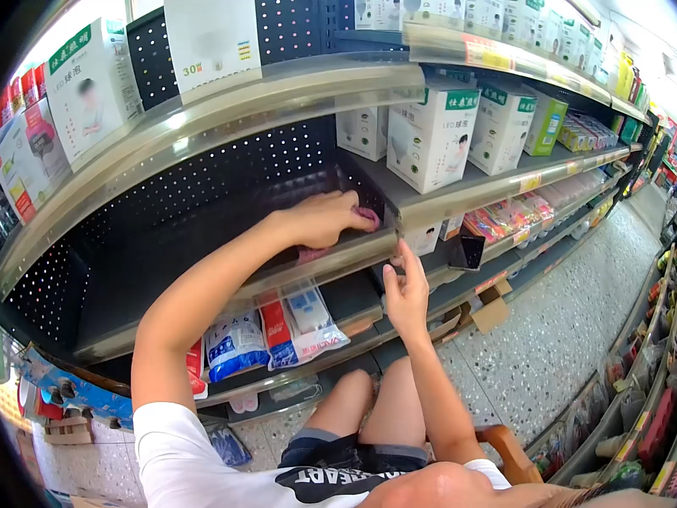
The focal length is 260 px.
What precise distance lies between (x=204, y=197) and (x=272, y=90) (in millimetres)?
405

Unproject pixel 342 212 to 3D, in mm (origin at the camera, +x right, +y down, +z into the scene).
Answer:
(5, -56, 347)

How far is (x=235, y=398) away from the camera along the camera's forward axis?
3.014 feet

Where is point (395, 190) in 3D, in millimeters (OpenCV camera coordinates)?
(93, -104, 411)

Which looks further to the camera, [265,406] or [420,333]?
[265,406]

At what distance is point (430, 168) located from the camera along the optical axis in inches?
14.11

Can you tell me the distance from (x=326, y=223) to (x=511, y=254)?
0.92 meters

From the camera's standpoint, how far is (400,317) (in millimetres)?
362

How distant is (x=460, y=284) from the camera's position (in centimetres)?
84.9

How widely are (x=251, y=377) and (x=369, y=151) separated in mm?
699

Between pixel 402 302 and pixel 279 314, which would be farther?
pixel 279 314

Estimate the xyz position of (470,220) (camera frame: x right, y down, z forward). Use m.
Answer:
(0.368, -0.095, 0.658)

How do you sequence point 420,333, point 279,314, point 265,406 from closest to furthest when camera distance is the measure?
1. point 420,333
2. point 279,314
3. point 265,406

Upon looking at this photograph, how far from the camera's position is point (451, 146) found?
33.5 cm

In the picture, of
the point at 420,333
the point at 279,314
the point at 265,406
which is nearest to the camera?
the point at 420,333

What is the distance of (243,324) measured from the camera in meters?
0.53

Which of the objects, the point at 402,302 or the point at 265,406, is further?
the point at 265,406

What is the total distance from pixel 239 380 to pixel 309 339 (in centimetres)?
36.1

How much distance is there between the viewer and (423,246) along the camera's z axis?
58.6 centimetres

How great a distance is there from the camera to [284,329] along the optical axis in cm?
52.6

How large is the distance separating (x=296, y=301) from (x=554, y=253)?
165.0 centimetres

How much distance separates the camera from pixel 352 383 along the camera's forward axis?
0.71m

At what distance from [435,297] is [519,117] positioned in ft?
2.21
